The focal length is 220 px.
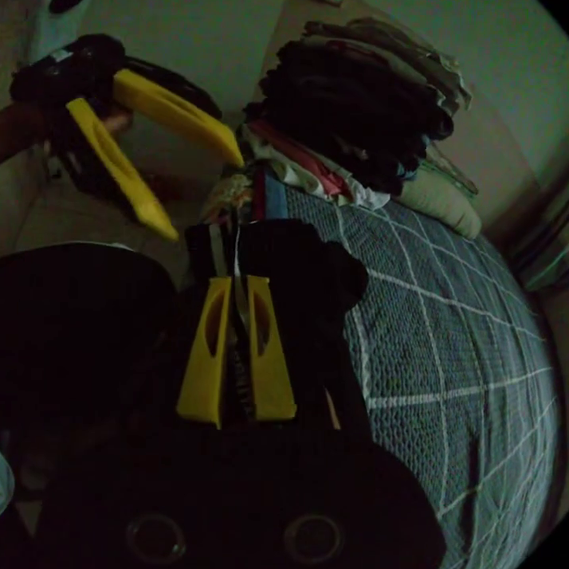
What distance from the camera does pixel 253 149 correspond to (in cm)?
49.7

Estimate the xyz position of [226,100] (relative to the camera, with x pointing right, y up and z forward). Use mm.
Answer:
(-244, 899, 858)

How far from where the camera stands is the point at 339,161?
466 millimetres

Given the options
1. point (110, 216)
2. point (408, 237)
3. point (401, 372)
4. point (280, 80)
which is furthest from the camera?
point (110, 216)

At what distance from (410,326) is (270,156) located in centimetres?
46.8

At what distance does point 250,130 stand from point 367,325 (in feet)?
1.866

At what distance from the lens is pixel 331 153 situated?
1.523 ft

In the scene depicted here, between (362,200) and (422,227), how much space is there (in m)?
0.329

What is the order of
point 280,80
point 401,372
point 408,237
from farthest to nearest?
point 408,237
point 280,80
point 401,372

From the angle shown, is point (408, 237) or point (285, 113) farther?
point (408, 237)

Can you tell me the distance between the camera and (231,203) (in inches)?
15.29

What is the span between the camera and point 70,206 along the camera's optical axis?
3.025ft

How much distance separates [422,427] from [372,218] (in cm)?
47.1

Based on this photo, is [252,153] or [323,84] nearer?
[323,84]

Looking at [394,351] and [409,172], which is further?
[409,172]

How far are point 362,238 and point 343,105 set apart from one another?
28.8 centimetres

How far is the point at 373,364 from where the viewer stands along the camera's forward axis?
306 millimetres

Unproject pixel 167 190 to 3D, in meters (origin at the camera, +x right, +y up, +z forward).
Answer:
(-0.661, 0.554, 1.117)

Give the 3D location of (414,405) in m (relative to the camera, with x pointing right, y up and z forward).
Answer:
(0.212, -0.186, 0.299)

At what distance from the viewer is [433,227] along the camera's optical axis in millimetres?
756

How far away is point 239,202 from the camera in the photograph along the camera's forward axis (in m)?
0.393

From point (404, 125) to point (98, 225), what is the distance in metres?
1.408

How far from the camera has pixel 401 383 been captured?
1.011 ft
